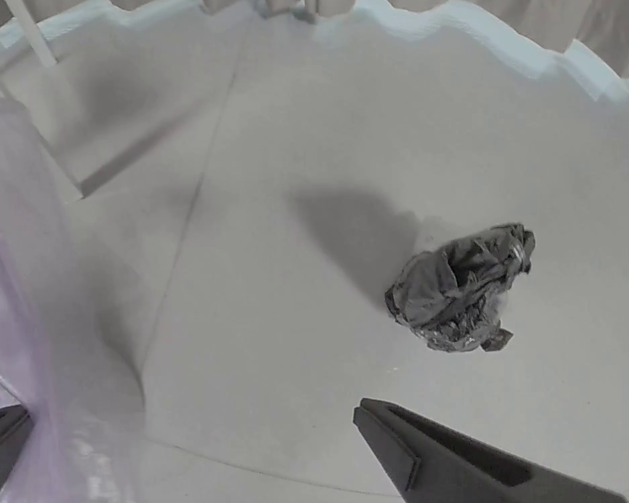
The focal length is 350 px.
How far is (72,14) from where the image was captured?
54.9cm

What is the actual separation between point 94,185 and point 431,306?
408mm

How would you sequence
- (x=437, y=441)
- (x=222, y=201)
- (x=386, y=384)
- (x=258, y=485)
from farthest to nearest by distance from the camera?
(x=222, y=201), (x=386, y=384), (x=258, y=485), (x=437, y=441)

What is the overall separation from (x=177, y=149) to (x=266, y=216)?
0.160 meters

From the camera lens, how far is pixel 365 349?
0.341 metres

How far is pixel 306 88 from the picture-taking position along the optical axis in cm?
48.5

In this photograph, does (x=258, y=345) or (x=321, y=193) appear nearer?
(x=258, y=345)

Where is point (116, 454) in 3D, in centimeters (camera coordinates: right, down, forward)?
(-17.4, 20.0, 26.6)

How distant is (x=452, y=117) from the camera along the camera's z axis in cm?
48.4

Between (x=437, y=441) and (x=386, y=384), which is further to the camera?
(x=386, y=384)

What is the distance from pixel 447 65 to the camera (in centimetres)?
53.9

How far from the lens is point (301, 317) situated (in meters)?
0.347

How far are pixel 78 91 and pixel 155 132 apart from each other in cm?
20.4

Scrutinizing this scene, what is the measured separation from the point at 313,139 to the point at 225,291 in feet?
0.740

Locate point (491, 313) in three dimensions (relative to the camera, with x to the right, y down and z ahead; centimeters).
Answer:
(13.4, 4.5, 26.1)

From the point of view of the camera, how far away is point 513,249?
0.694 ft

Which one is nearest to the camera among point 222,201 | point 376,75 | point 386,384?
point 386,384

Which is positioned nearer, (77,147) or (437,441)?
(437,441)

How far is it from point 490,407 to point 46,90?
79.3cm

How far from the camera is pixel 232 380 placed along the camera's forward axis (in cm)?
31.4

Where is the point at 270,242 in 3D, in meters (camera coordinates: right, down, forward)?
(-0.046, -0.009, 0.377)

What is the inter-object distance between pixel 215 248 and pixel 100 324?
0.151 m

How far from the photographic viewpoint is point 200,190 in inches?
15.60
